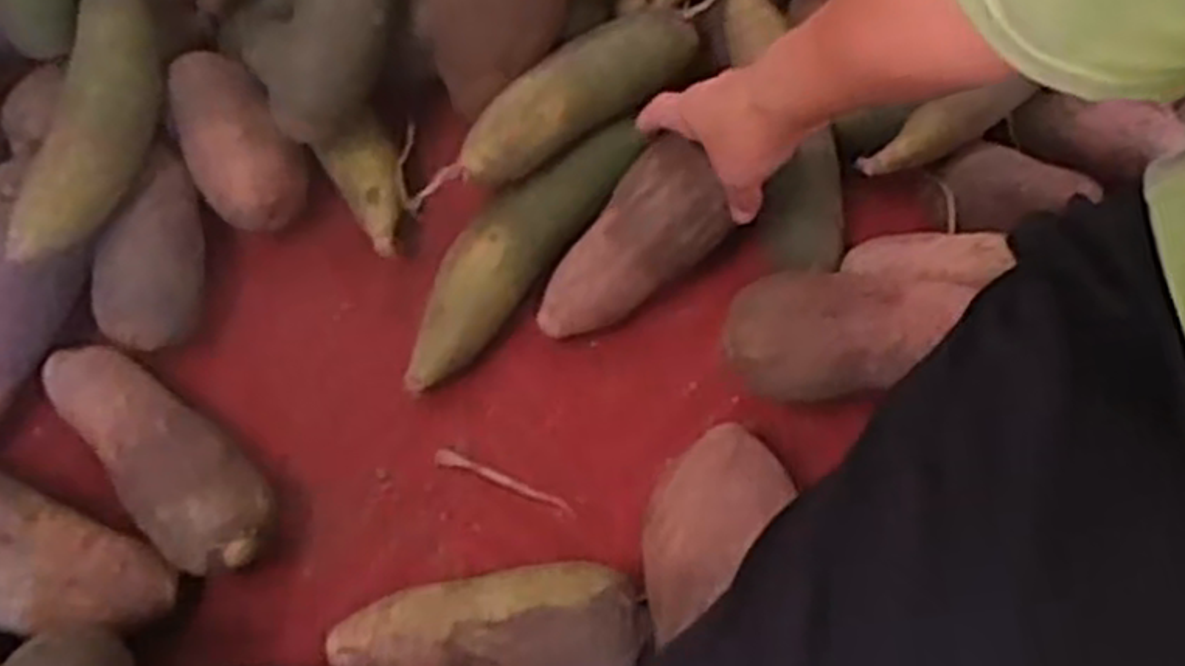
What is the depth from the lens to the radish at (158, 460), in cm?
64.7
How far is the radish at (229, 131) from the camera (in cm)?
71.1
